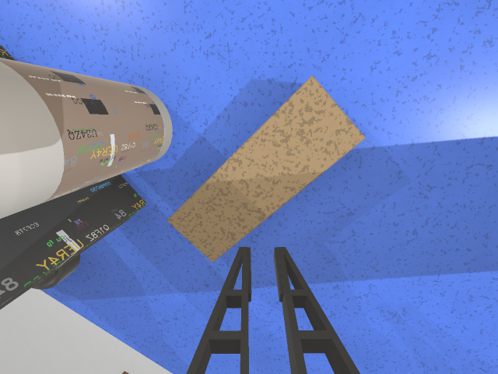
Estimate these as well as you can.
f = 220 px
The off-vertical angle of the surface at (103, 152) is 0 deg.
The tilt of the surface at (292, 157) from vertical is 90 deg.
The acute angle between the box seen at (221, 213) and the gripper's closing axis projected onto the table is 45 deg.
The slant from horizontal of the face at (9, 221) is 90 deg.
